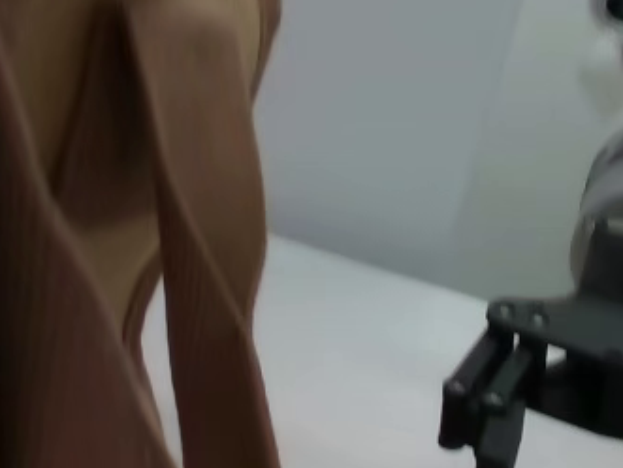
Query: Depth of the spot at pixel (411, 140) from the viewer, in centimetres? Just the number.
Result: 88.7
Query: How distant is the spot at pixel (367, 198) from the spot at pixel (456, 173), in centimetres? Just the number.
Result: 7.2
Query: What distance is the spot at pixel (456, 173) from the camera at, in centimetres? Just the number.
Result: 89.6
